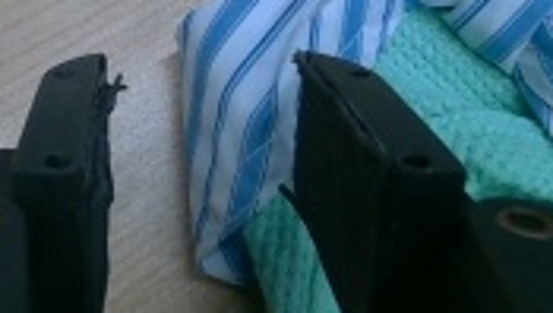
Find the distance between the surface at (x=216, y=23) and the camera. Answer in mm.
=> 119 millimetres.
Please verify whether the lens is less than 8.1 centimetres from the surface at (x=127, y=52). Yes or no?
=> No.
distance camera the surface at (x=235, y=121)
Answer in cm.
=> 11.5 centimetres.
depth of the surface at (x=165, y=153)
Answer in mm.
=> 130 millimetres.
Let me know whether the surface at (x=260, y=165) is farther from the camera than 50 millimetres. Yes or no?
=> Yes.
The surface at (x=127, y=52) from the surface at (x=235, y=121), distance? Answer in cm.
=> 3.1 centimetres.
